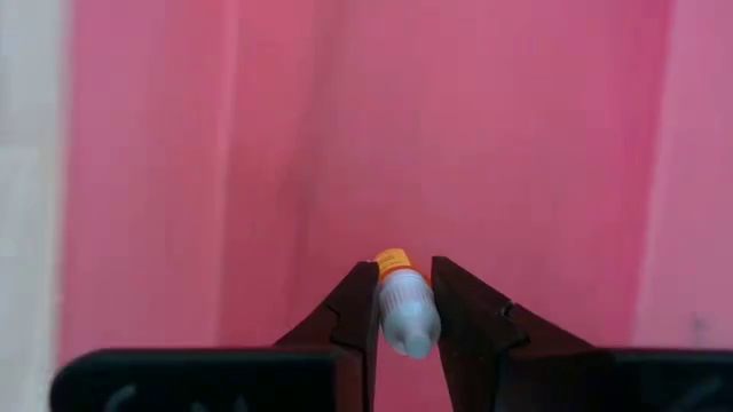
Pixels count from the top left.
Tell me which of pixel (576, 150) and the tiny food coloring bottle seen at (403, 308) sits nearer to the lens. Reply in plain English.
The nearer to the camera, of pixel (576, 150) and the tiny food coloring bottle seen at (403, 308), is the tiny food coloring bottle seen at (403, 308).
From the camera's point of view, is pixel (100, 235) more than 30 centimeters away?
no
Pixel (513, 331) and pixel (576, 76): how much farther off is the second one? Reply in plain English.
How much farther pixel (576, 76) is than pixel (513, 331) from the camera: 7.8 centimeters.
